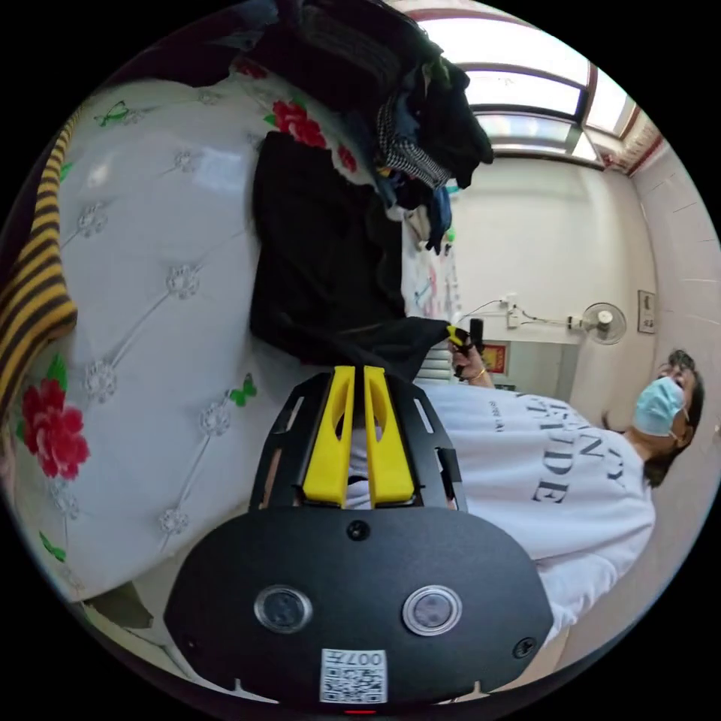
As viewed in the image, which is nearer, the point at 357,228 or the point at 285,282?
the point at 285,282

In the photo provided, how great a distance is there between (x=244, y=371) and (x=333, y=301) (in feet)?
0.715

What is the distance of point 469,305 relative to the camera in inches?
85.21

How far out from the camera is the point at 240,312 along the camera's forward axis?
0.242 metres

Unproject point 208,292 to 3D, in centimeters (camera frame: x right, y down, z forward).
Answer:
(-18.2, -8.6, 20.0)

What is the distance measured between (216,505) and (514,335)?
2.642 m

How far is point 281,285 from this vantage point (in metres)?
0.285

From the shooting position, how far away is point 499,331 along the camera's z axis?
206.4cm

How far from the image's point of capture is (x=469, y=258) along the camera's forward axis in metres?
2.007

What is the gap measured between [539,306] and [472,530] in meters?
2.622

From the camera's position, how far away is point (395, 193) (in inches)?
24.36

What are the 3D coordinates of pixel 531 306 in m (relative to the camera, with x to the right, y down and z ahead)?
(1.820, -0.646, 1.792)

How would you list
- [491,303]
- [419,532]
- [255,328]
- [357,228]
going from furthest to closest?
[491,303]
[357,228]
[255,328]
[419,532]

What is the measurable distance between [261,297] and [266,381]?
118 millimetres

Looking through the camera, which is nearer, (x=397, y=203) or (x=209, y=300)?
(x=209, y=300)

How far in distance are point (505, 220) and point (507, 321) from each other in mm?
1142

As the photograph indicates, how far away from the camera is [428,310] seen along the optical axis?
3.712 ft

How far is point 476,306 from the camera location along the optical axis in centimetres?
212.5

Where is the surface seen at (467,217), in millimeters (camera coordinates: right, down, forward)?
(1176, -1664, 1847)

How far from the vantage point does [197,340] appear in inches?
7.62

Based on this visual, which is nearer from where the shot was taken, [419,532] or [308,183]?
[419,532]

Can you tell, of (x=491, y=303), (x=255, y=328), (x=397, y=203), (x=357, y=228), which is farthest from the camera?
(x=491, y=303)

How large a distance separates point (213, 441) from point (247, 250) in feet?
0.820
